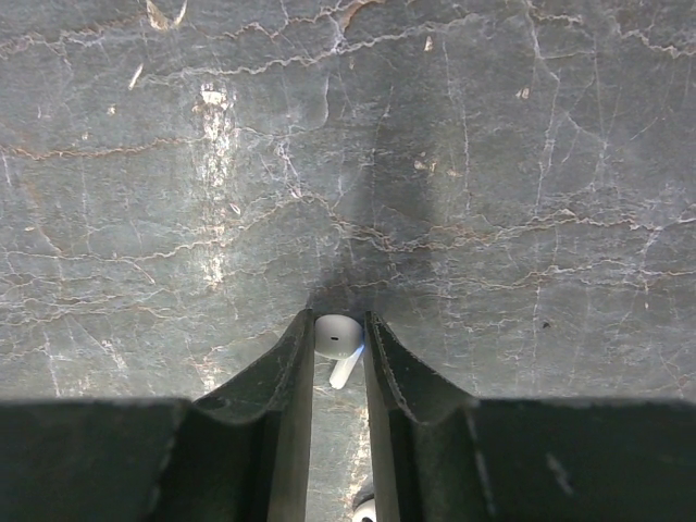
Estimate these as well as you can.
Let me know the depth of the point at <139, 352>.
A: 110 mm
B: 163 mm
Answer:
B
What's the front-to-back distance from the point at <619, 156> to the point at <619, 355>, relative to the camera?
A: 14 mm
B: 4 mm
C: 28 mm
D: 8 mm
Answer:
C
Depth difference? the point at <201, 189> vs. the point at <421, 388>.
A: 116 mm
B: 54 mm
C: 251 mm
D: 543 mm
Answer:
B
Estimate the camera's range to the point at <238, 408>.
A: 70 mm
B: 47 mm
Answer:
A
